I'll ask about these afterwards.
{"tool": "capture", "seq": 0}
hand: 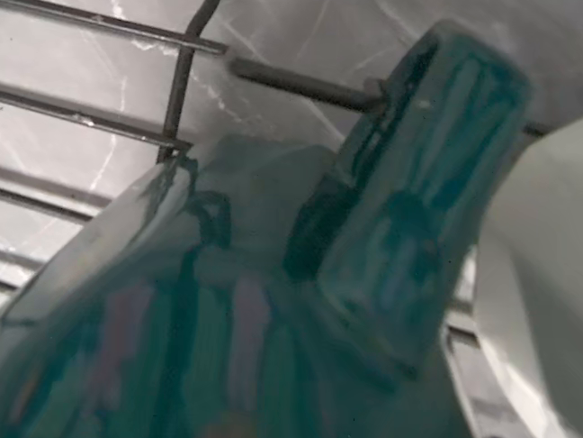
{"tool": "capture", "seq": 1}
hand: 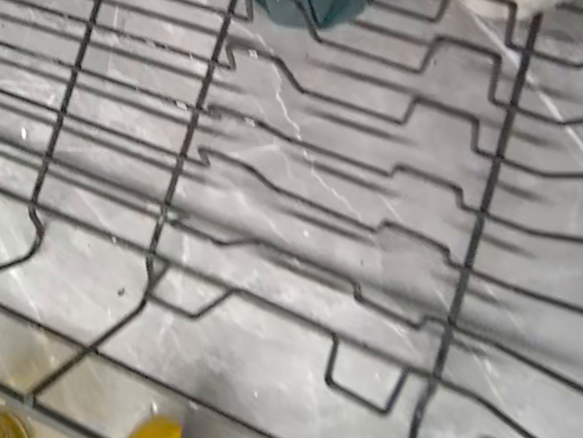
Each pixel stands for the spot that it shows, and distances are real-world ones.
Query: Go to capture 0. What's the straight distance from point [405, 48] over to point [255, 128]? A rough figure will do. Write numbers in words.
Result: five centimetres
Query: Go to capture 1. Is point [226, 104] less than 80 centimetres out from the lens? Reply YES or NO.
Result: YES
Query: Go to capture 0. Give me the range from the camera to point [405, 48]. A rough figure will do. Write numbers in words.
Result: seventeen centimetres
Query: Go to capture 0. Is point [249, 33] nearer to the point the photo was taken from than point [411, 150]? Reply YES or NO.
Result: NO
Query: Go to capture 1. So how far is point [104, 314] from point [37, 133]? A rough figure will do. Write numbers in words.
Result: eleven centimetres
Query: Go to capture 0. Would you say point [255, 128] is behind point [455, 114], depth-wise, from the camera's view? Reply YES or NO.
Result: YES
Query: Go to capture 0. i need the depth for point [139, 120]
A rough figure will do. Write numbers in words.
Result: eighteen centimetres
